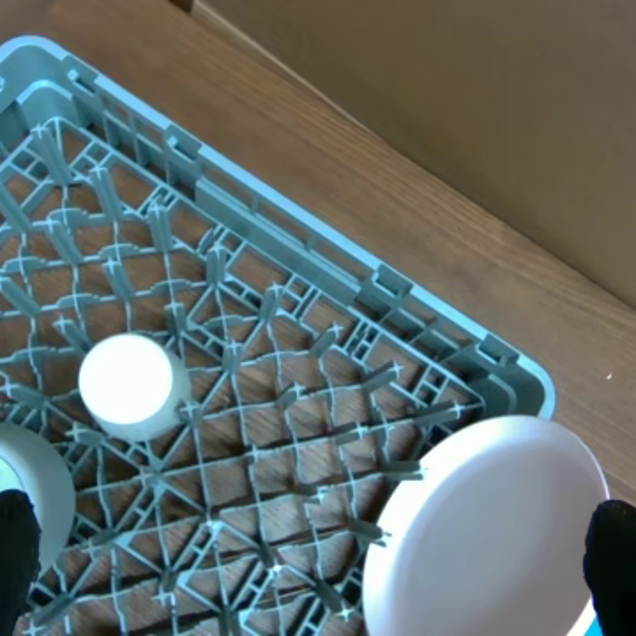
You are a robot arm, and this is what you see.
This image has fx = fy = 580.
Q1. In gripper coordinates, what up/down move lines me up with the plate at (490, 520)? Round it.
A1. down 22 centimeters

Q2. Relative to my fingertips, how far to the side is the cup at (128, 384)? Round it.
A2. left 12 centimeters

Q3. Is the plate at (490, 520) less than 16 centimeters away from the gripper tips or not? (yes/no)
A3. no

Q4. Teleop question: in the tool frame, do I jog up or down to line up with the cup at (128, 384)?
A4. down

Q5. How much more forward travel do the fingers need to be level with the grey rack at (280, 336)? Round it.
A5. 37 centimeters

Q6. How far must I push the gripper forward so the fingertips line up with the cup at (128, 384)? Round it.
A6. 23 centimeters

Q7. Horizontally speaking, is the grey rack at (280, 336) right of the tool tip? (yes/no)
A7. no

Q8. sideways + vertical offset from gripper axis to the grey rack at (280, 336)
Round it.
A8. left 3 centimeters, down 16 centimeters

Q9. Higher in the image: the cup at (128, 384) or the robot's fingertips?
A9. the cup at (128, 384)

